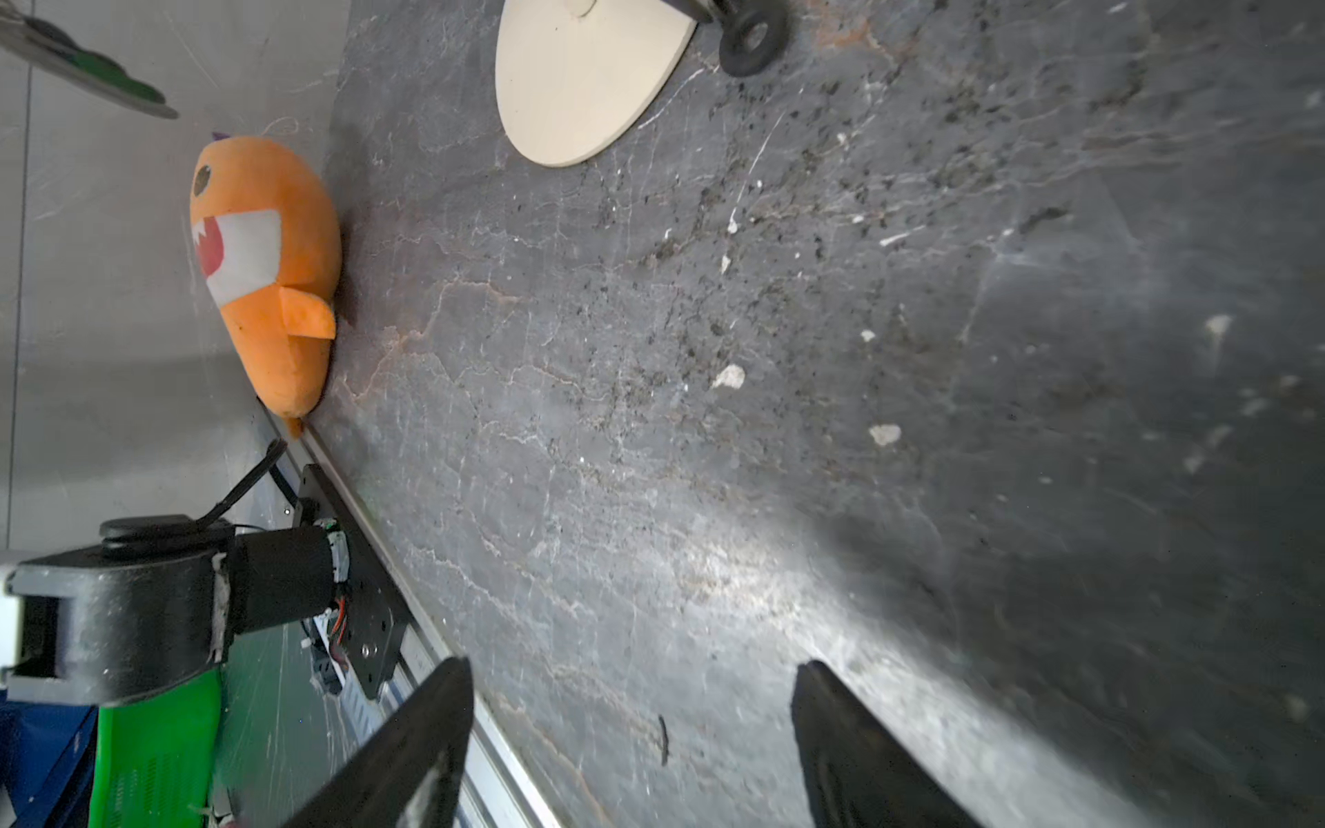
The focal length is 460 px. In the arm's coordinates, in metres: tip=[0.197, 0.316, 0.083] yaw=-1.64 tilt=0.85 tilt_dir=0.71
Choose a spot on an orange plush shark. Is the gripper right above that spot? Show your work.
Orange plush shark: at (259, 208)
Going straight down, the gripper lands at: (777, 601)
Gap right in the image ≈ -0.341 m
Gap up in the image ≈ 0.207 m
Image right, in the arm's axes = (cos(yaw), sin(yaw)) = (cos(-1.64), sin(-1.64)) = (-0.069, -0.998)
Image up, in the arm's axes = (-sin(yaw), cos(yaw)) = (0.998, -0.069)
Move = gap right × image right + gap up × image up = -0.341 × (-0.069, -0.998) + 0.207 × (0.998, -0.069) = (0.230, 0.326) m
Target = tip + move = (0.197, 0.316) + (0.230, 0.326) = (0.427, 0.642) m
Distance to move = √(0.230² + 0.326²) = 0.399 m
Lined up (within 0.02 m)? 0.399 ≥ 0.02, so no
